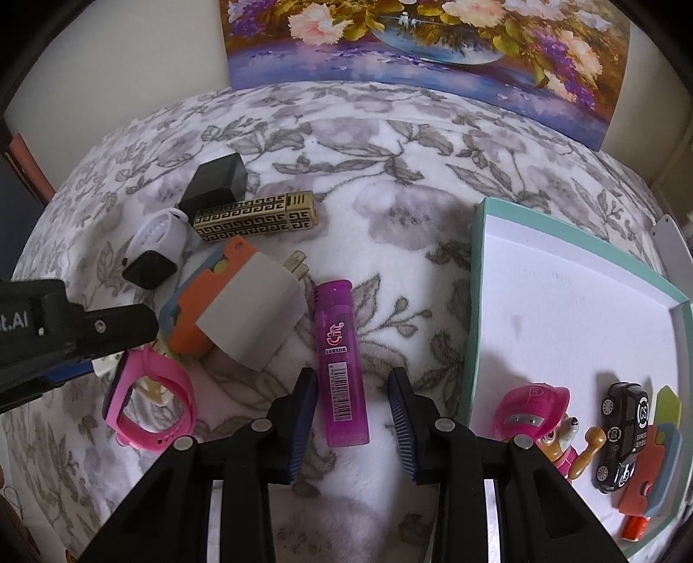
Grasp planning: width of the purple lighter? 2cm.
